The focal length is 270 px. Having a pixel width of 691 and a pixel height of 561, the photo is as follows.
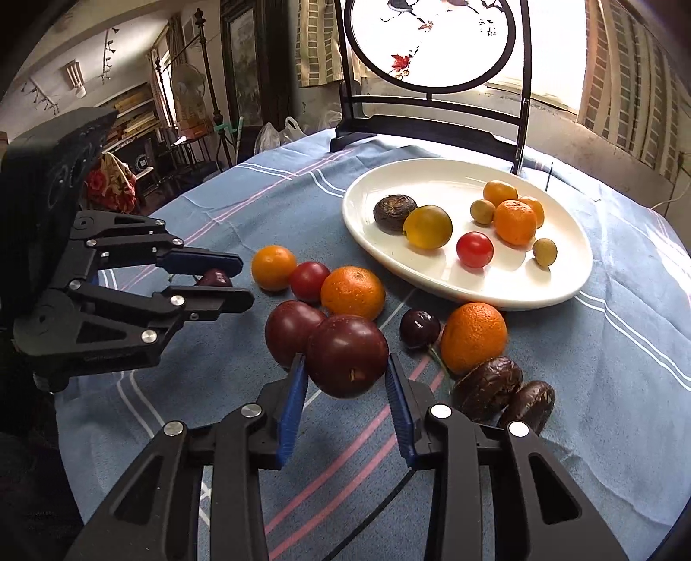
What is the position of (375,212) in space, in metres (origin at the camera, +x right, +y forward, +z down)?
(0.026, 0.237, -0.075)

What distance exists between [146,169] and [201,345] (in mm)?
4220

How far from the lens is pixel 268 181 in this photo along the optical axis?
378 mm

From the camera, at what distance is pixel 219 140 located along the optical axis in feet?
6.168

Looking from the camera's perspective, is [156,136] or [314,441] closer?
[314,441]

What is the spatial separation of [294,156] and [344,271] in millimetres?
373

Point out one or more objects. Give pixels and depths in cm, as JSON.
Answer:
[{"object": "mandarin", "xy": [353, 292], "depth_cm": 16.6}, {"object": "dark red plum", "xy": [347, 355], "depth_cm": 10.6}]

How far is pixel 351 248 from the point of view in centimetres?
24.2

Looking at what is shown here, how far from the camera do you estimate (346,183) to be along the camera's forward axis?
0.344 m

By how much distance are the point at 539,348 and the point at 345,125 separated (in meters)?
0.515

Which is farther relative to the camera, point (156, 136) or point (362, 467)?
point (156, 136)

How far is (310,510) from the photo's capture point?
10.1 centimetres

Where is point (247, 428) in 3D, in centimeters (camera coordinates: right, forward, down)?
(-3.0, 6.8, 4.0)

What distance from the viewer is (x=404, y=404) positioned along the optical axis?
8.5cm

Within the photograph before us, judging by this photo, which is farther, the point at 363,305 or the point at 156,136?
the point at 156,136

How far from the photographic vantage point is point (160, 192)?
8.613 feet

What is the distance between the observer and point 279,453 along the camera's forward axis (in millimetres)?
64

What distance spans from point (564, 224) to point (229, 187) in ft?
1.555
